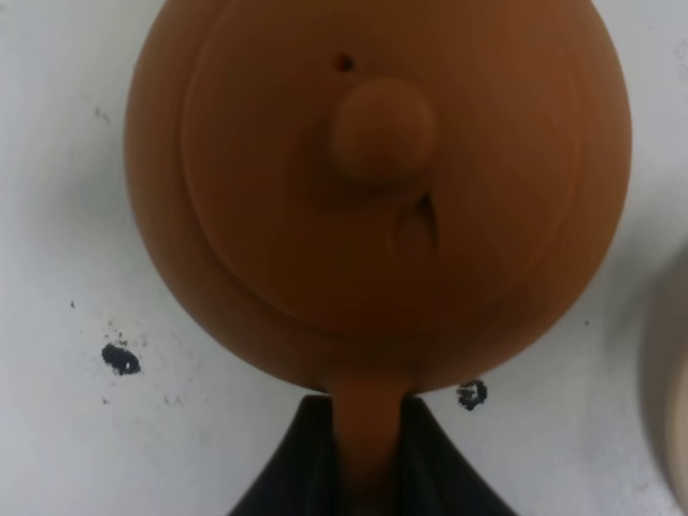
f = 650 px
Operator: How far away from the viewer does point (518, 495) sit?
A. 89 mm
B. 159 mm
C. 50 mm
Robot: B
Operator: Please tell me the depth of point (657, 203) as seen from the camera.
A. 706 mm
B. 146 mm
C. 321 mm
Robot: B
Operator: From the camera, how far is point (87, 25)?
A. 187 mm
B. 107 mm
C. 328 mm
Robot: A
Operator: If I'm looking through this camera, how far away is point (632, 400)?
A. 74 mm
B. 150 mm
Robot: B
